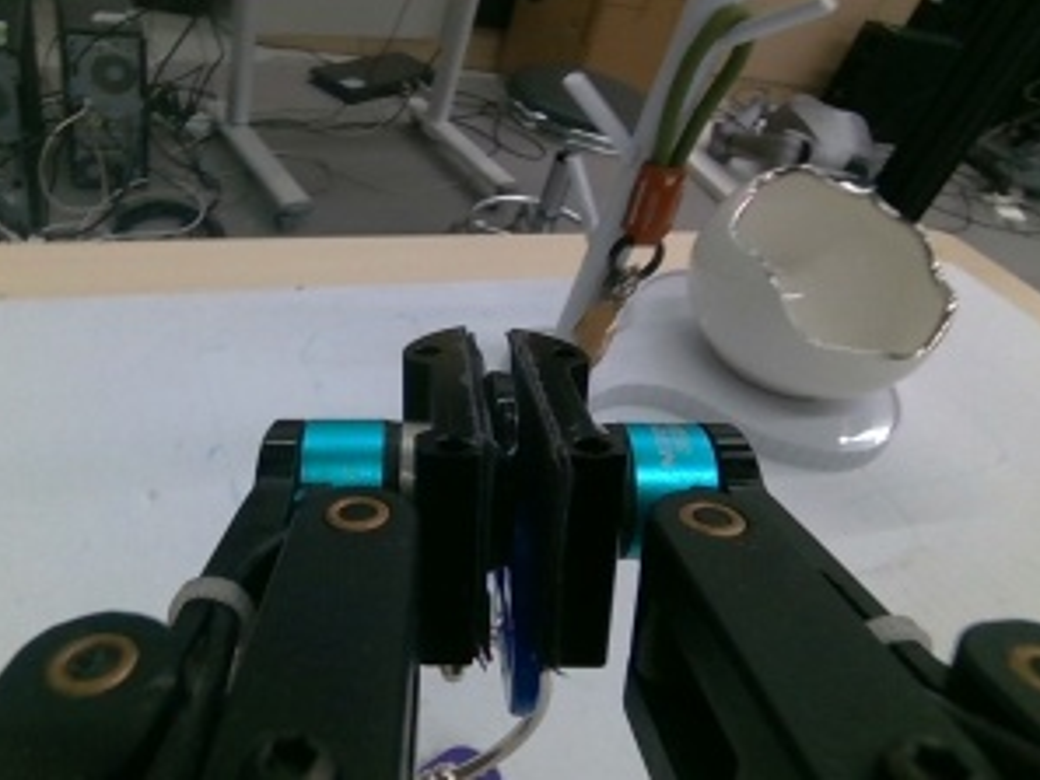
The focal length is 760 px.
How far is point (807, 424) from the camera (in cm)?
41.8
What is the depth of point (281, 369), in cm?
38.3
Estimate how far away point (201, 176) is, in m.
1.75
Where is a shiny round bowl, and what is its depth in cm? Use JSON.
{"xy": [821, 295], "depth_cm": 47.2}
